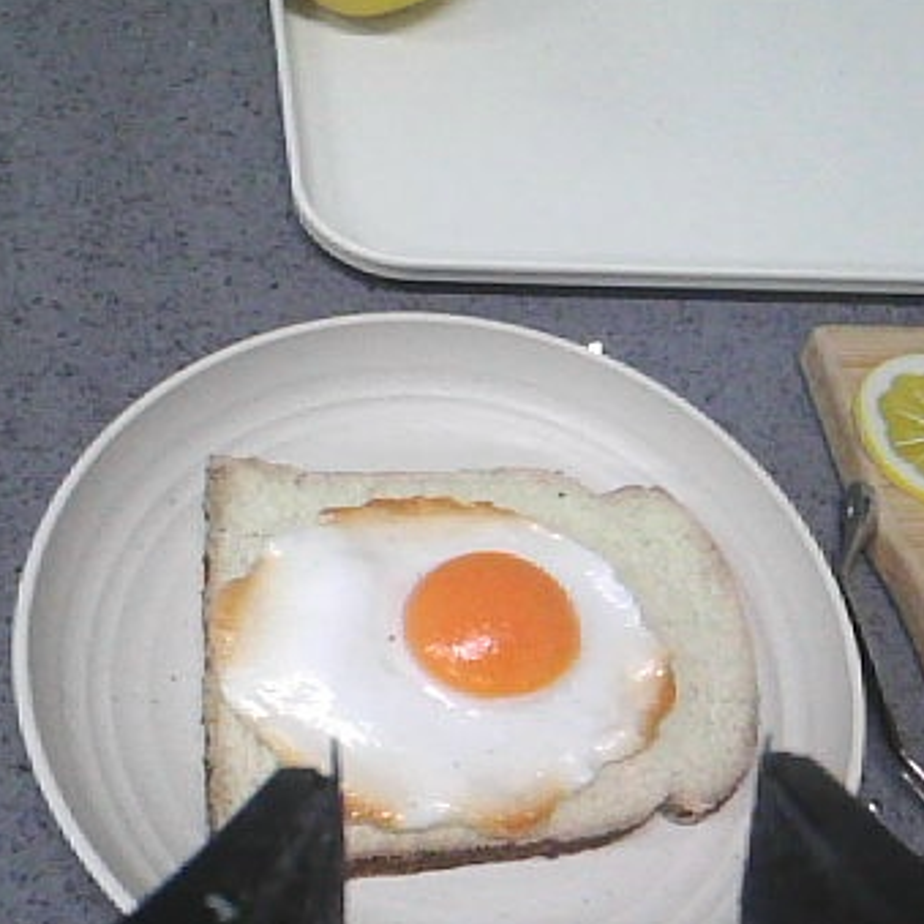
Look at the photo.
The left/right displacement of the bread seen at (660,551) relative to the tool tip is 35 millimeters right.
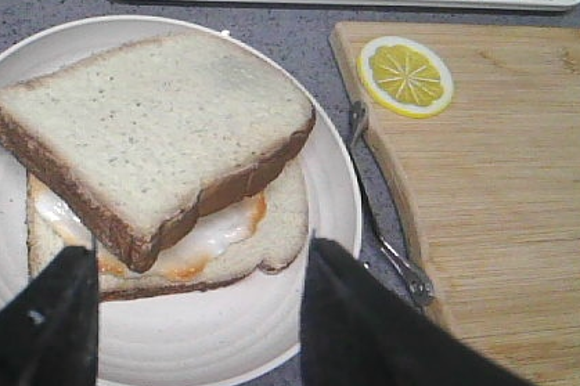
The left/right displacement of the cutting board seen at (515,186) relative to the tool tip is 177 millimeters right.
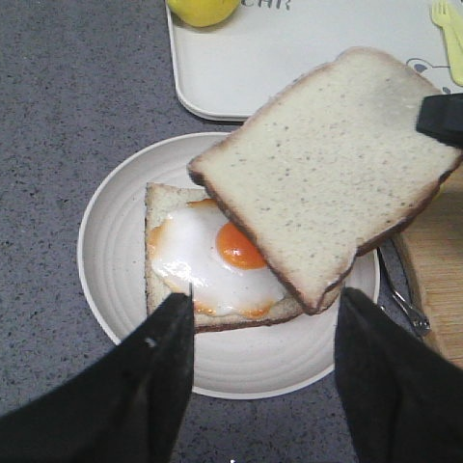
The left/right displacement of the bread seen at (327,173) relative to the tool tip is 39 millimeters right.
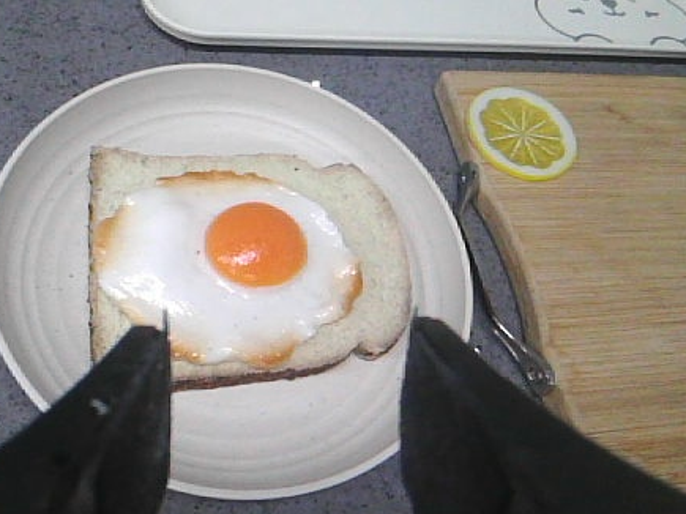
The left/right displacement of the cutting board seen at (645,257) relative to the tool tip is 176 millimeters right.
